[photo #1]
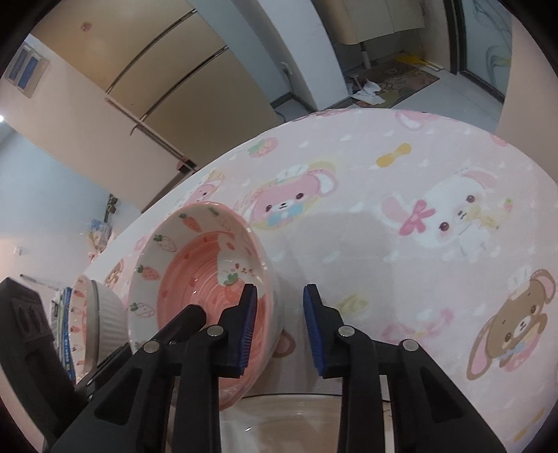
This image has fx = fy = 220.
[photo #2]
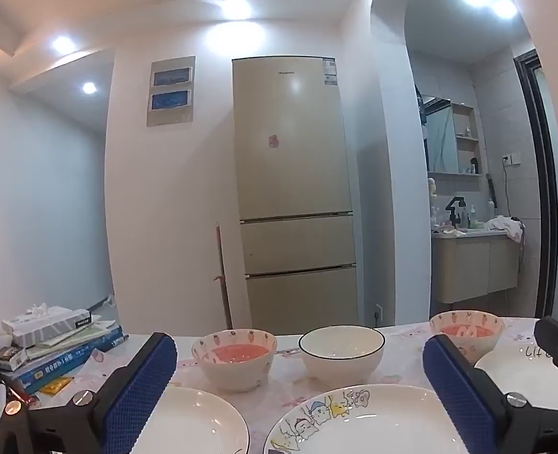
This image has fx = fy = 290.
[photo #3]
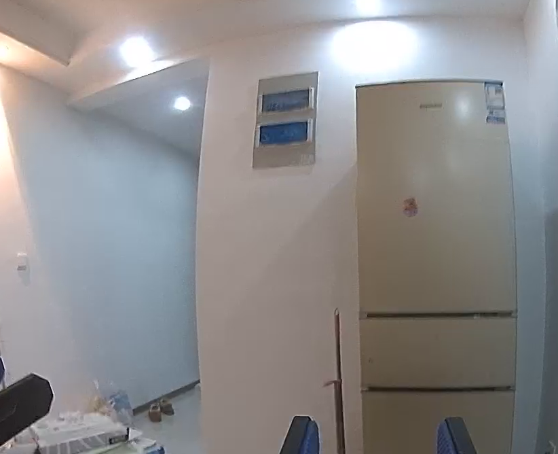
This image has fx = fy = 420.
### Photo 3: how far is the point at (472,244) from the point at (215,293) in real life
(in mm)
About 1270 mm apart.

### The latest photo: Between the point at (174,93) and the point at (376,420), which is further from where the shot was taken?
That would be the point at (174,93).

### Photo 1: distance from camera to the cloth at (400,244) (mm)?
I'd say 121 mm.

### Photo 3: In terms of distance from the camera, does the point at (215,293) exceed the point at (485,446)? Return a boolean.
True

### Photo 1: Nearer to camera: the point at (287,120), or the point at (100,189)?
The point at (287,120) is the nearer one.

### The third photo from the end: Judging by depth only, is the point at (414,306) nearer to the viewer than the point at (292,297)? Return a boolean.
True

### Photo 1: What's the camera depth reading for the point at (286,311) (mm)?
That's 138 mm.

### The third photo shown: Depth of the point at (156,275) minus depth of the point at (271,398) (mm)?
By about 1683 mm.

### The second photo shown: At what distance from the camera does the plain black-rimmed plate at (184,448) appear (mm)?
Approximately 228 mm.

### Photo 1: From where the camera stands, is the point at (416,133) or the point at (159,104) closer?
The point at (416,133) is closer to the camera.

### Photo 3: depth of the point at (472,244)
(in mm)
I'd estimate 1212 mm.

